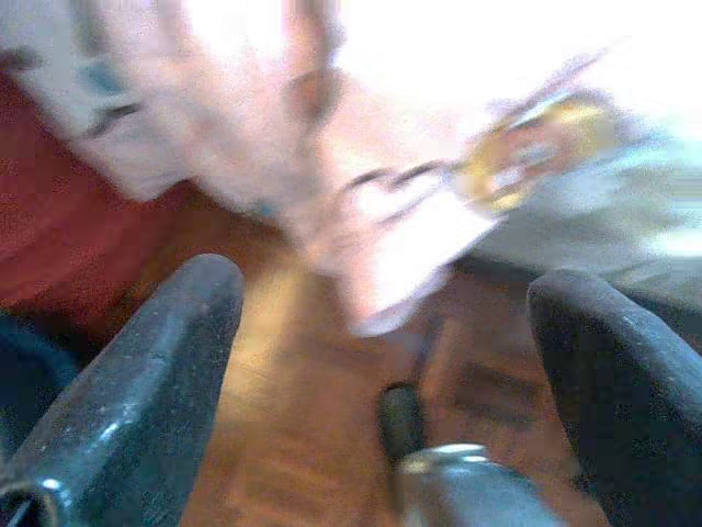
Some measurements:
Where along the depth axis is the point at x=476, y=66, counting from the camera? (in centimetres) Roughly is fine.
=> Around 20 centimetres.
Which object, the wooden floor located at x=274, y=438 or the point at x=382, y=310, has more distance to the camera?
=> The wooden floor located at x=274, y=438.
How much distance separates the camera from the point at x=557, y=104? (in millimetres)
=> 203 millimetres, roughly.
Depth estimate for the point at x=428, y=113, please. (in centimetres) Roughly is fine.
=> Depth: 21 centimetres.
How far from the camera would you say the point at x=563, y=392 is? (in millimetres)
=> Somewhere near 86 millimetres.
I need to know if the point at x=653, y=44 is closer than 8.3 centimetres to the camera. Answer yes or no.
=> No.
